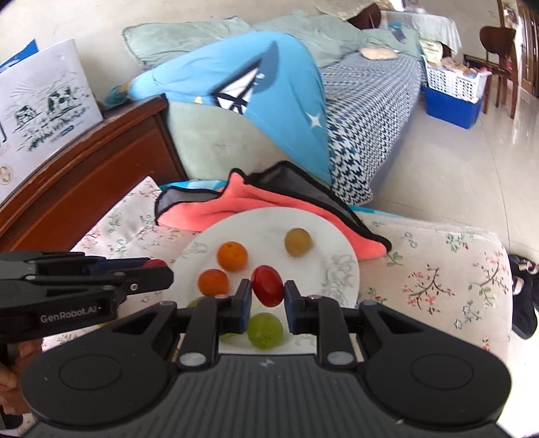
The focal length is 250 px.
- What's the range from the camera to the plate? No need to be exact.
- 24 centimetres.
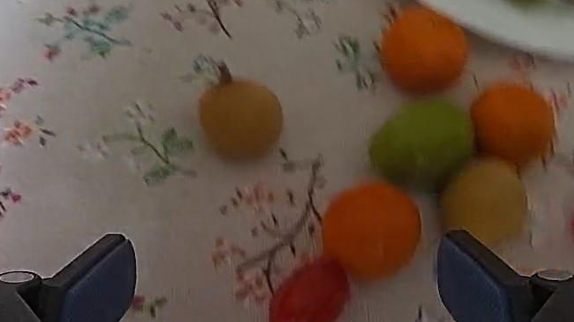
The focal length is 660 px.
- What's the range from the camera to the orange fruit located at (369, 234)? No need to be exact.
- 19 centimetres.
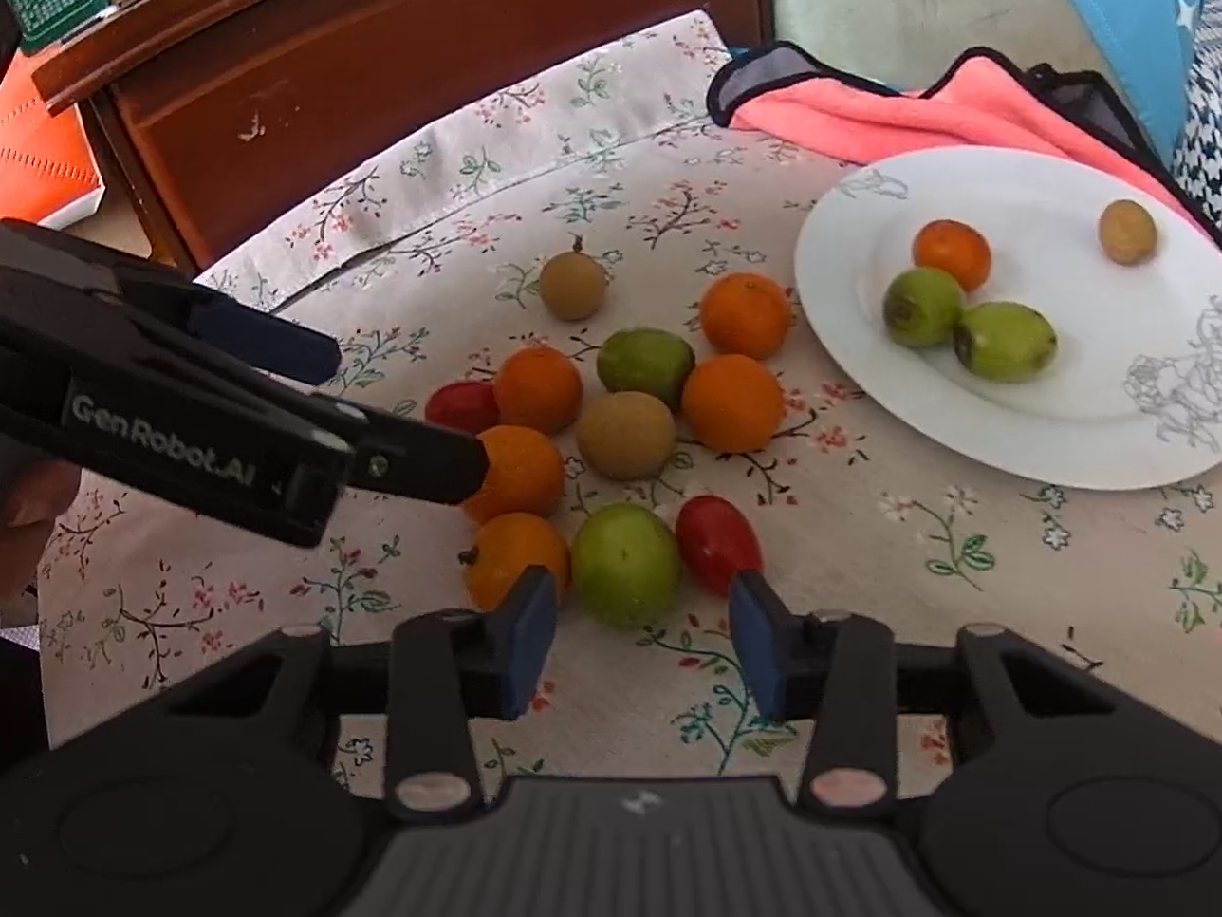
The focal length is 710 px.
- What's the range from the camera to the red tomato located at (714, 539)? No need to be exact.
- 19 centimetres.
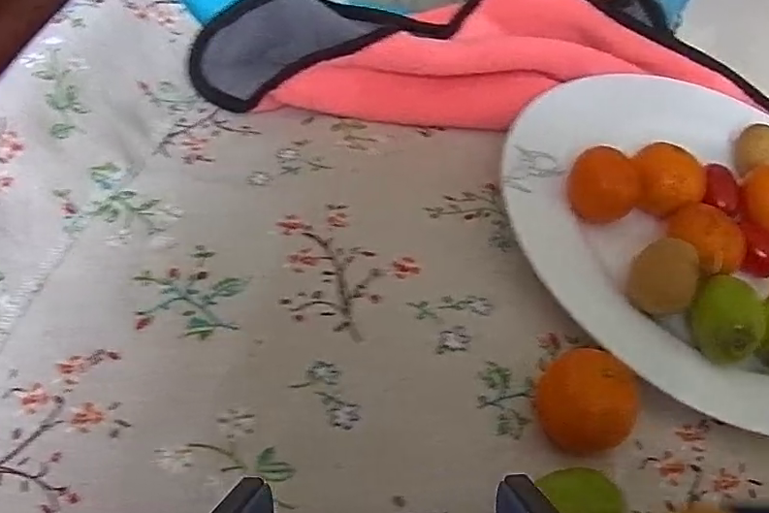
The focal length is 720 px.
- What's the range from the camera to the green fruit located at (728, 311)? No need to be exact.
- 23 centimetres.
